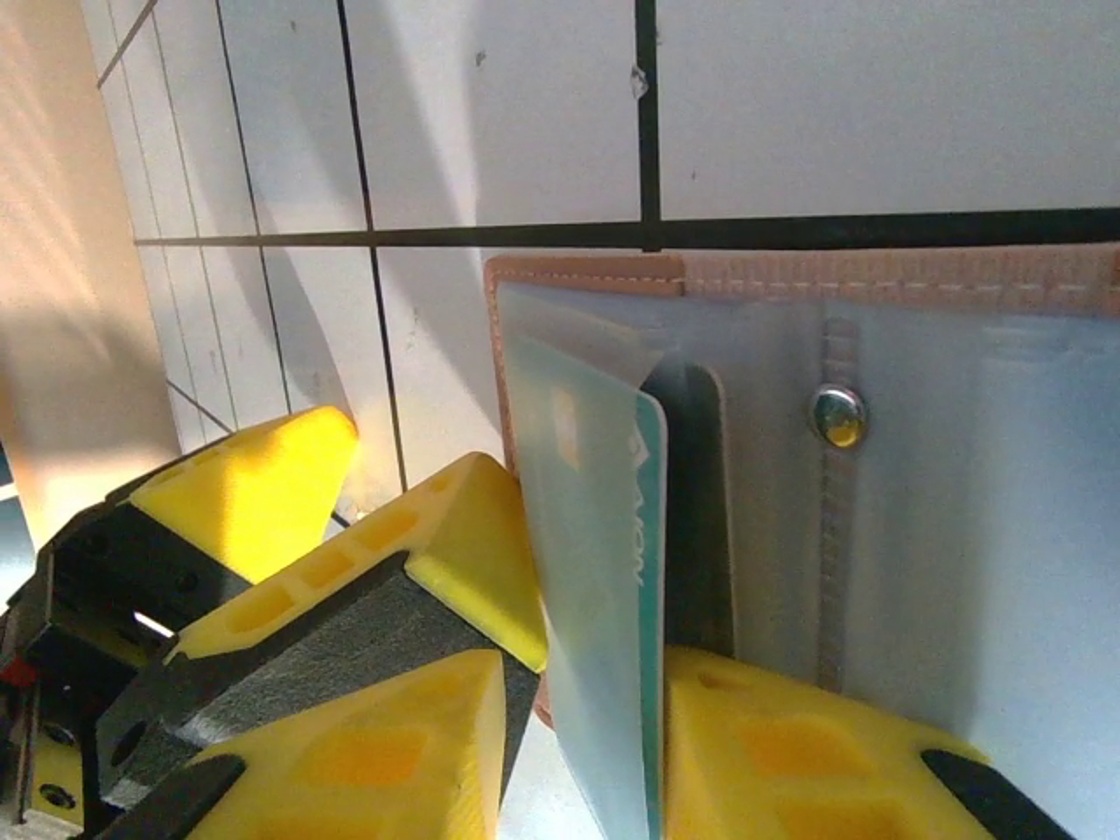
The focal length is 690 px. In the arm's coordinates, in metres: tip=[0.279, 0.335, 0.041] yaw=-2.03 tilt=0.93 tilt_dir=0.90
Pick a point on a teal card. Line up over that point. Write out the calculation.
Teal card: pixel (604, 560)
Spot straight below the gripper: (601, 669)
Gap right in the image: about 0.000 m
Gap up in the image: about 0.017 m
Image right, in the arm's axes = (cos(yaw), sin(yaw)) = (cos(-2.03), sin(-2.03)) = (-0.443, -0.896)
Image up, in the arm's axes = (-sin(yaw), cos(yaw)) = (0.896, -0.443)
Move = gap right * image right + gap up * image up = 0.000 * (-0.443, -0.896) + 0.017 * (0.896, -0.443) = (0.015, -0.008) m
Target = tip + move = (0.279, 0.335) + (0.015, -0.008) = (0.294, 0.327) m
Distance to move = sqrt(0.015^2 + (-0.008)^2) = 0.017 m
Already lined up (within 0.02 m)? 0.017 < 0.02, so yes
